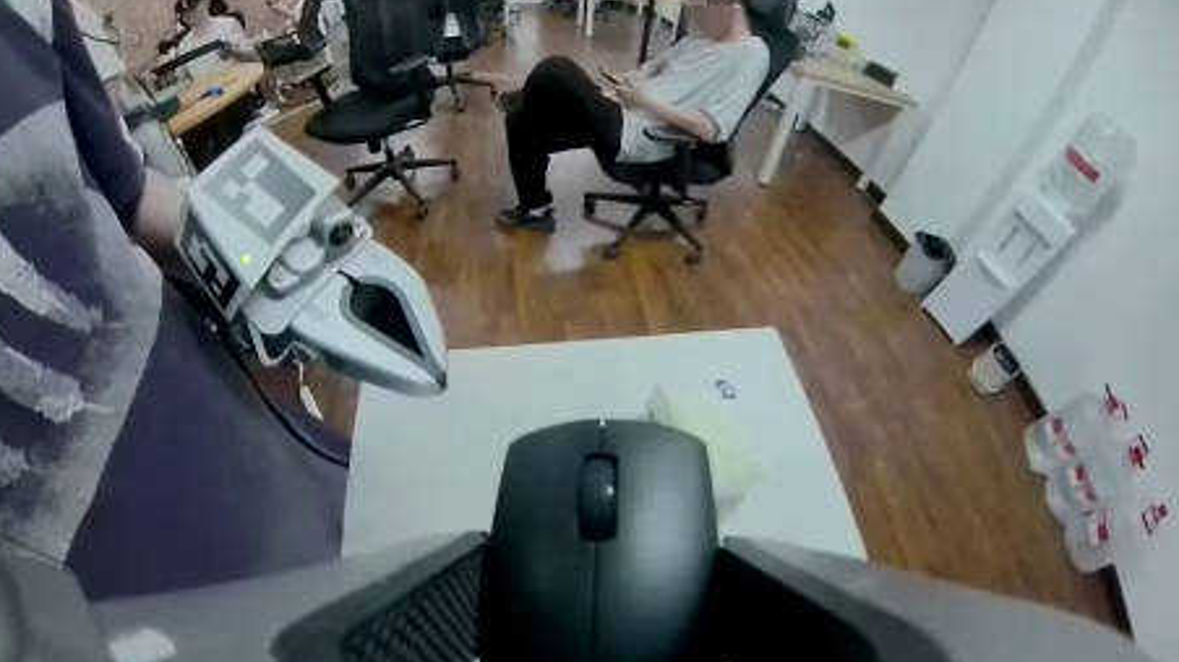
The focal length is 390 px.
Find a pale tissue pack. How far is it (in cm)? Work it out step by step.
Location: (705, 410)
Edges: (676, 389), (751, 489)
Span in the image = √((751 − 676)² + (489 − 389)²) = 125 px
Physical span ≈ 13.4 cm
Distance = focal length × physical span ÷ span in the image = 390 × 13.4 ÷ 125 = 41.8 cm
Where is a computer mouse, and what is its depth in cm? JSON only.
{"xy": [601, 655], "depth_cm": 8.5}
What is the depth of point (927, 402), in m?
1.50
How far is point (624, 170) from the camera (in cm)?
151.0
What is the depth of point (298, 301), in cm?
20.4
